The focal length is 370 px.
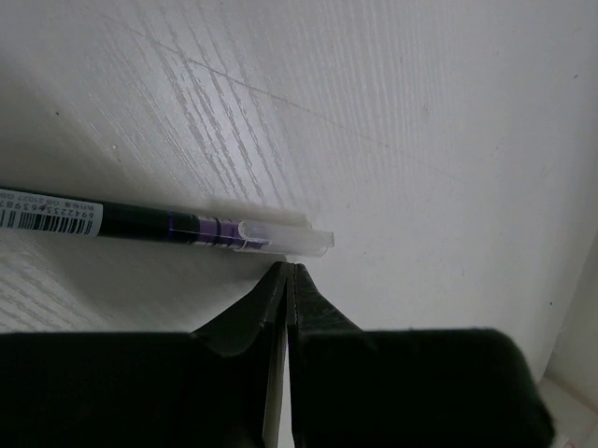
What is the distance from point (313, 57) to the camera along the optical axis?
0.385 ft

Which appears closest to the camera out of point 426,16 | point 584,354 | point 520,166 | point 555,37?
point 426,16

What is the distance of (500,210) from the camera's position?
259mm

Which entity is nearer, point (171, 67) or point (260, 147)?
point (171, 67)

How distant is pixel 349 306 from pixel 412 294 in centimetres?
6.0

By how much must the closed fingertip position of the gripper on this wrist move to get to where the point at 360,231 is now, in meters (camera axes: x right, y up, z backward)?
(0.033, 0.015, -0.023)

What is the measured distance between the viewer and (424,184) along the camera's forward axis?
0.616ft

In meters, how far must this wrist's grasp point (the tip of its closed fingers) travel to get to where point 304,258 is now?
0.011

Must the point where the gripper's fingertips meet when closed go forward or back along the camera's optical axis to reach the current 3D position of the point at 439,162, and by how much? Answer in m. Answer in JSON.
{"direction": "forward", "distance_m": 0.038}

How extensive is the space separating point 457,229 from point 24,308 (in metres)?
0.221

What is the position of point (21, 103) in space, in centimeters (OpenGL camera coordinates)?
(-6.2, 2.8, -8.0)

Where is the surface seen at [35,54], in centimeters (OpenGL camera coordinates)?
(-5.7, 3.7, -7.8)

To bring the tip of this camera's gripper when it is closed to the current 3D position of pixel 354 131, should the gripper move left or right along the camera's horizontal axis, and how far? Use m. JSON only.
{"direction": "right", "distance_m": 0.026}

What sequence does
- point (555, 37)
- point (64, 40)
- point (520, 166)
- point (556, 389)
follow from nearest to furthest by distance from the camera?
point (64, 40) < point (555, 37) < point (520, 166) < point (556, 389)

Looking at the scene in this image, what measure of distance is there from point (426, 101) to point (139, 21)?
119 mm

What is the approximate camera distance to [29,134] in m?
0.083

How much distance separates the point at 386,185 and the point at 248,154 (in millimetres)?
76

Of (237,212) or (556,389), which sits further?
(556,389)

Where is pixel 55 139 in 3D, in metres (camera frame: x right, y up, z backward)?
(-0.059, 0.021, -0.086)

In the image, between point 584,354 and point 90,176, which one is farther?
point 584,354

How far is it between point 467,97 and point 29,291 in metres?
0.191

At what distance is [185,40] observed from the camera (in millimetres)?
93

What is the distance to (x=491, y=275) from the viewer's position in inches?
12.19

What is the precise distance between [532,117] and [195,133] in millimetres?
217

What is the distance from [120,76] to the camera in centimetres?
8.8

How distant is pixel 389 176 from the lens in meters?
0.168

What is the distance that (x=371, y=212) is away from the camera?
0.561ft
